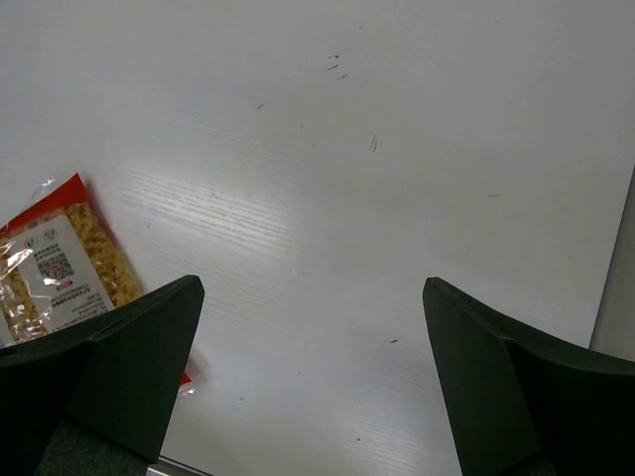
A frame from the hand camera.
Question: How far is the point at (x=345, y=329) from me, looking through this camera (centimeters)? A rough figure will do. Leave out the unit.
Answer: 35

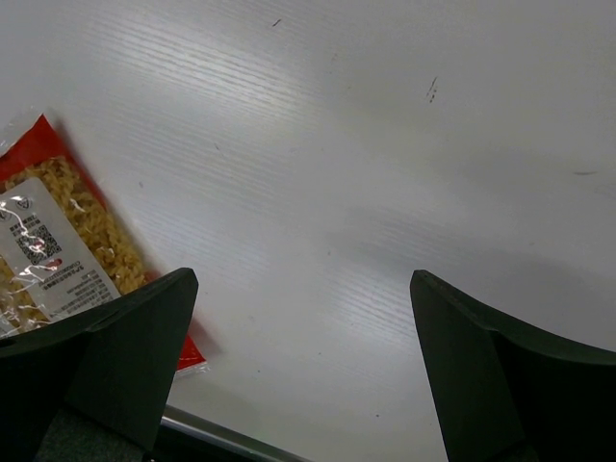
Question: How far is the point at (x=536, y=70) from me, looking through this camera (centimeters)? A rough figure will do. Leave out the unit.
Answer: 25

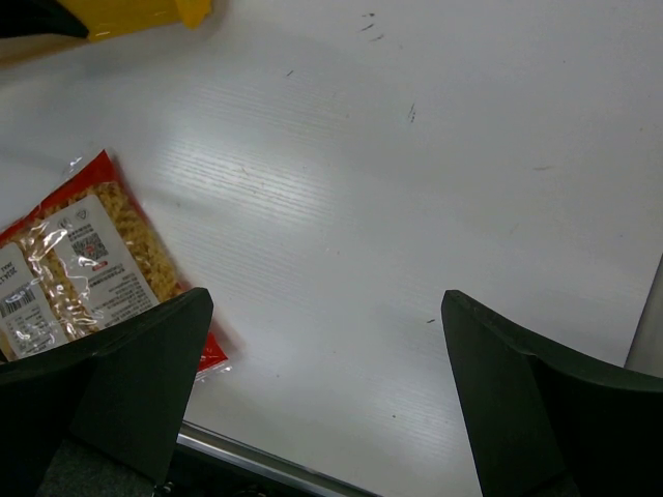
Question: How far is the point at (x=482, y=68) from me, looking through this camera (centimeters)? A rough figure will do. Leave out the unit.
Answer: 35

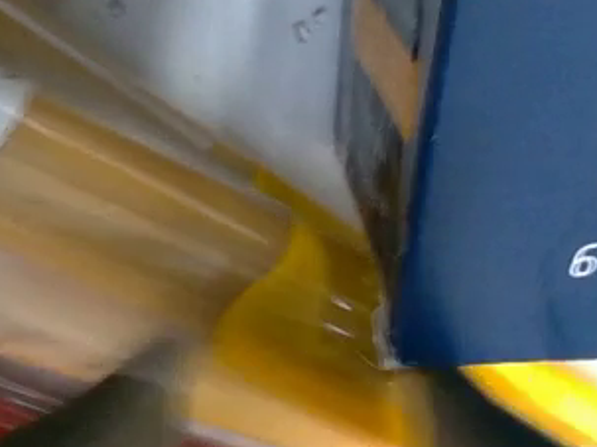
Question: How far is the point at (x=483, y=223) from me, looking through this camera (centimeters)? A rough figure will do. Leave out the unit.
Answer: 11

